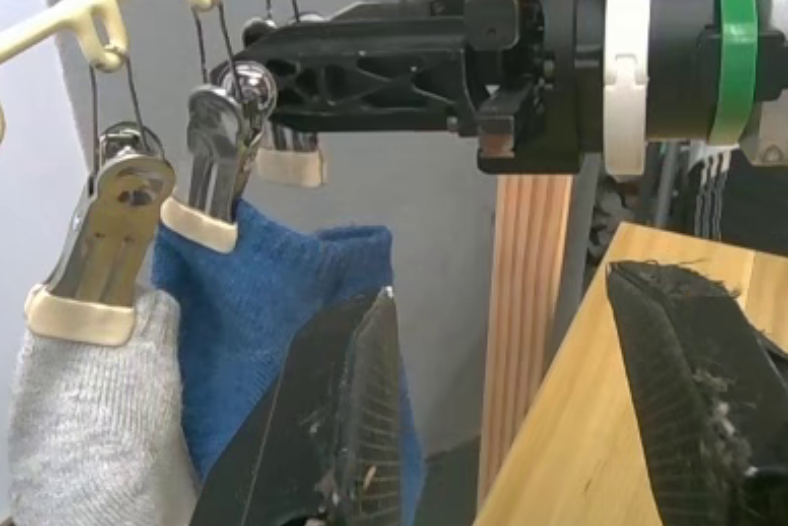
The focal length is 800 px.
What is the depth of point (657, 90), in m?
0.19
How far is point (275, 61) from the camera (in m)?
0.20
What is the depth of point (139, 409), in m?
0.16
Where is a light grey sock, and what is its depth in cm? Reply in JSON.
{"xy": [102, 476], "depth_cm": 15.4}
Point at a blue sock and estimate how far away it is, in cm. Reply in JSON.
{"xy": [246, 299], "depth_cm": 19.5}
